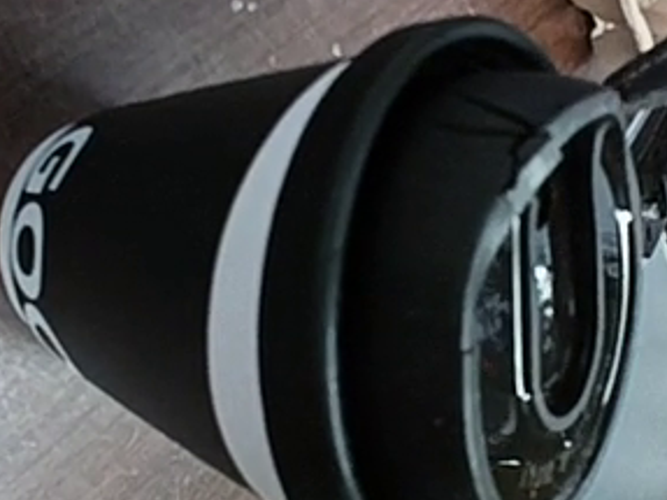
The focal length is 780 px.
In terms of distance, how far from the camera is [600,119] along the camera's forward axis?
10.2 cm

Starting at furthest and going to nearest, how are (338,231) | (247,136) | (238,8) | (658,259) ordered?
(658,259), (238,8), (247,136), (338,231)

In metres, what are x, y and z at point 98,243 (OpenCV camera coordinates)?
(-0.038, -0.001, 0.125)

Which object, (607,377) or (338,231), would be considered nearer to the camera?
(338,231)

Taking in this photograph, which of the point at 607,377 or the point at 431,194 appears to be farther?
the point at 607,377

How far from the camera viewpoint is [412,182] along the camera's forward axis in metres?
0.091

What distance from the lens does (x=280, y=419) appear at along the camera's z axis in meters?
0.088

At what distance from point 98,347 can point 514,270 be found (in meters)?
0.072

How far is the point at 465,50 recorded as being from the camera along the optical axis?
0.106 meters

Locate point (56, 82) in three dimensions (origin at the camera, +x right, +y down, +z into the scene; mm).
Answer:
(-66, -39, 176)

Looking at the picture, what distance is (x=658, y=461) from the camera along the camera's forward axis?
1.832ft

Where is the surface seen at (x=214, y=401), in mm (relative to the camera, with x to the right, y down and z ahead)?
(-15, 20, 99)

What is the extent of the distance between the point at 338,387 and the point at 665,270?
1.606 feet

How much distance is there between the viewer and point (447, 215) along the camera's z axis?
8.8 cm

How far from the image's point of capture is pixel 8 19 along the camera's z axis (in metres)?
0.164

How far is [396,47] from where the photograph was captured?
9.7 centimetres

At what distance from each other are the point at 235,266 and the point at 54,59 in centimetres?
10.7

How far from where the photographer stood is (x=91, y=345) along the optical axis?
132mm

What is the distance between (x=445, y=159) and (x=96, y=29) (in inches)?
4.85

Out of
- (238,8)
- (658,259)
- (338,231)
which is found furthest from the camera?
(658,259)

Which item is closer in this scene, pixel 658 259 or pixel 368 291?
pixel 368 291

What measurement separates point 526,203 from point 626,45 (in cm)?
34.3

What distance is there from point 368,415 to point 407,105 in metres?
0.039
